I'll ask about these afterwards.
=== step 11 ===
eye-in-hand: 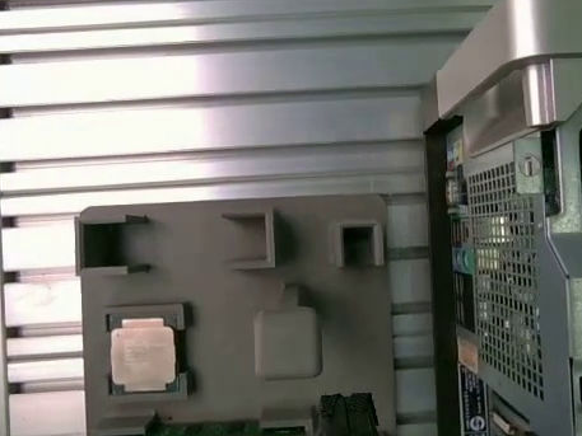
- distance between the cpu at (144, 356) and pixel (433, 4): 32.5 cm
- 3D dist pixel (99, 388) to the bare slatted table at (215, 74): 23.9 cm
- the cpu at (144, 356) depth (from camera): 34.4 cm
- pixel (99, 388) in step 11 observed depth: 35.8 cm
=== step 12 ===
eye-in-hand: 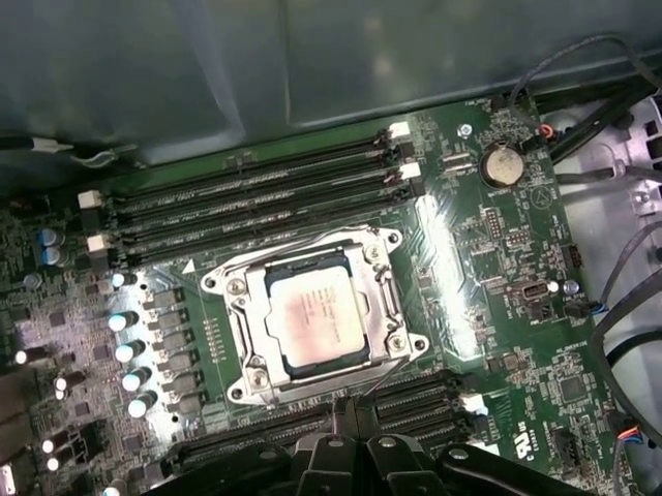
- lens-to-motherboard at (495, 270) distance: 21.7 cm
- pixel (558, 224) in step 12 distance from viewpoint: 22.1 cm
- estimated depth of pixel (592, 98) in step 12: 24.3 cm
